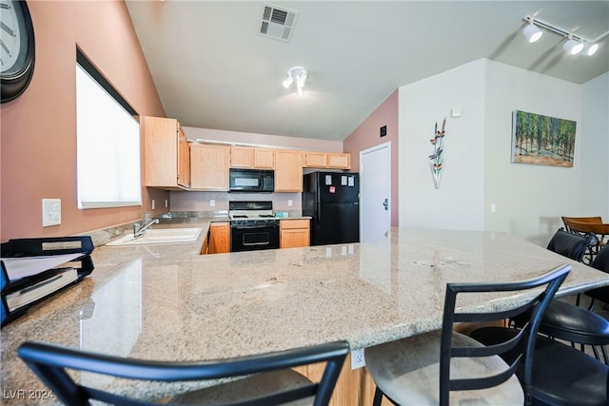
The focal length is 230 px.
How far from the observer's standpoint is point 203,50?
8.04 feet

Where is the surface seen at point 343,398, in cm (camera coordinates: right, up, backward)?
(15, -77, -88)

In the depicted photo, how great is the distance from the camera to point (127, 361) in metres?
0.28

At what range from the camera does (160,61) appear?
2527mm

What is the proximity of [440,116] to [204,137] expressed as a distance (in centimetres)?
360

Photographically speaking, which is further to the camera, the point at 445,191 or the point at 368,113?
the point at 368,113

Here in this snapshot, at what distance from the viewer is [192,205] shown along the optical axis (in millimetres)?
3801

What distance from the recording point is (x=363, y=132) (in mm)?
4027

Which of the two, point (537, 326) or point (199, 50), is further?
point (199, 50)

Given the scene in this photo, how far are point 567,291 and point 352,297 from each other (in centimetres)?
77

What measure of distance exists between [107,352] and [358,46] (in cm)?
306

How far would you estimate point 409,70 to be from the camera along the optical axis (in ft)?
9.37

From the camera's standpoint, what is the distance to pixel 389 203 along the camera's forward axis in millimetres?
3453

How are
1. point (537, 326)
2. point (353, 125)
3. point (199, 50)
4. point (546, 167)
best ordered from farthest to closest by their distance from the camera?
point (353, 125), point (546, 167), point (199, 50), point (537, 326)

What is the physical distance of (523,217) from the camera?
286 cm

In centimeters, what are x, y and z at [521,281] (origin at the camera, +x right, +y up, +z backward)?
(51, -18, -53)

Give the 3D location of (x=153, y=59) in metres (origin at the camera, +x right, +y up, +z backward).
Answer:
(-1.67, 1.59, -2.49)

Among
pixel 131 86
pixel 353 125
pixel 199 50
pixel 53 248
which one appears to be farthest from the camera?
pixel 353 125

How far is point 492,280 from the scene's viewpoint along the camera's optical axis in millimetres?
811

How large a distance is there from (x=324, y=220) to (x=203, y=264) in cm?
291

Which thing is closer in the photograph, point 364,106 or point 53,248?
point 53,248

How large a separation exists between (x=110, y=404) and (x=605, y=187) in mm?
5269

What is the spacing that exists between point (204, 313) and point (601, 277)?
1393 millimetres
